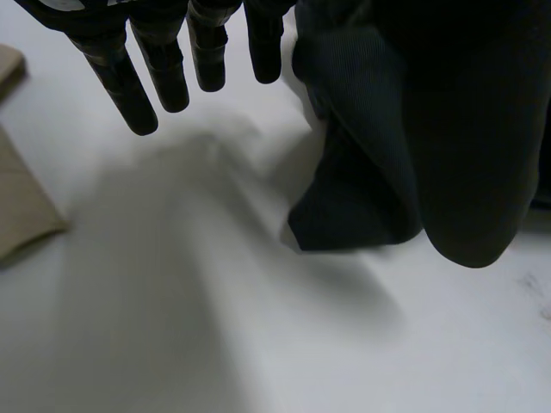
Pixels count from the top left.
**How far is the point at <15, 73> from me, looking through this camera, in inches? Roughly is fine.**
about 9 in

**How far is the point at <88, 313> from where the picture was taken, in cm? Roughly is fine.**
about 14 cm

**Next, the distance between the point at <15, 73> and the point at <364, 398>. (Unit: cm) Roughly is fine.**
about 29 cm

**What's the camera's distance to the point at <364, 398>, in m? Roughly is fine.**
about 0.14 m

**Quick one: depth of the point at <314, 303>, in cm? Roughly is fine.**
about 15 cm

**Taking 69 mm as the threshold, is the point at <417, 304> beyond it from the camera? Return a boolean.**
true

